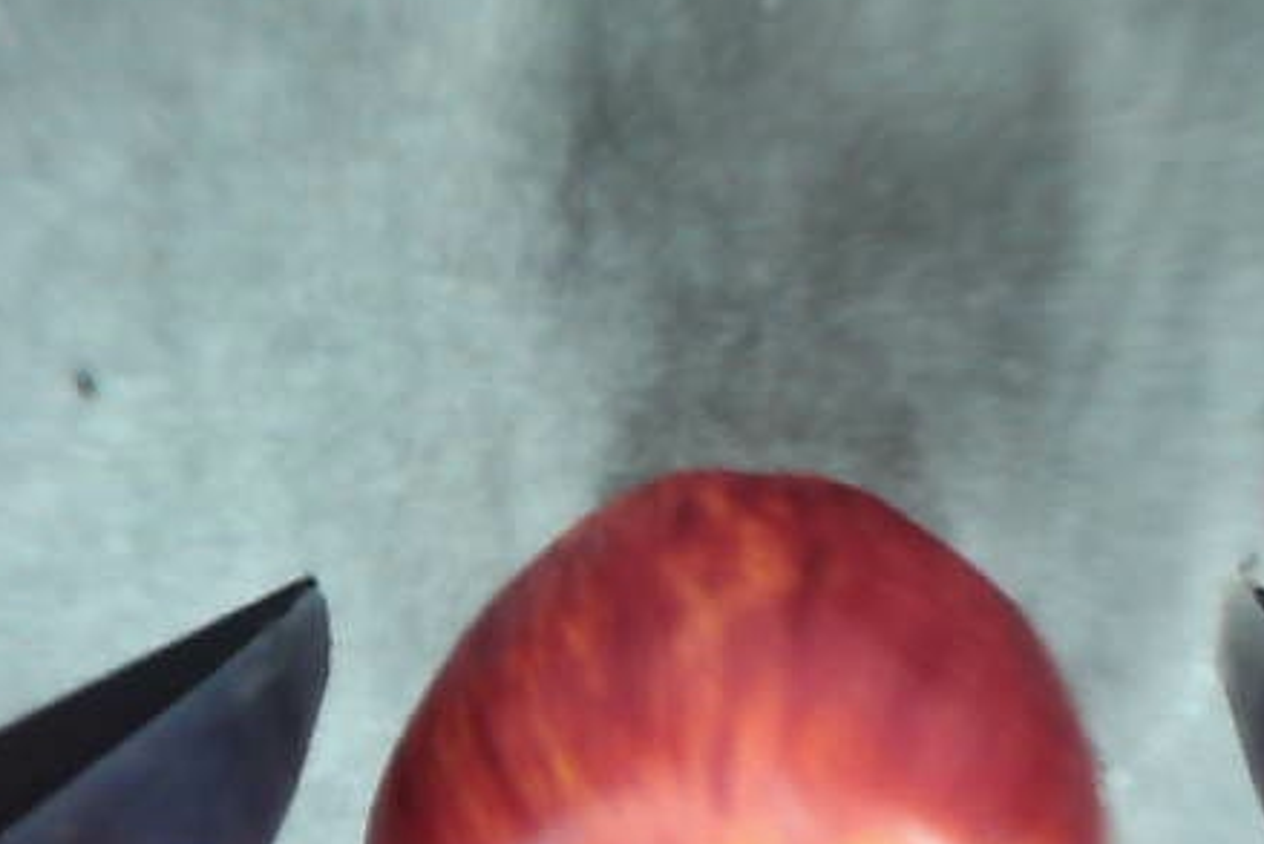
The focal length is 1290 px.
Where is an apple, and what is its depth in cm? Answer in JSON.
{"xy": [735, 784], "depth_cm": 10.4}
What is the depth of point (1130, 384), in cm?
16.0
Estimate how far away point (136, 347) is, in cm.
17.5
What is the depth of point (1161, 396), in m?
0.16
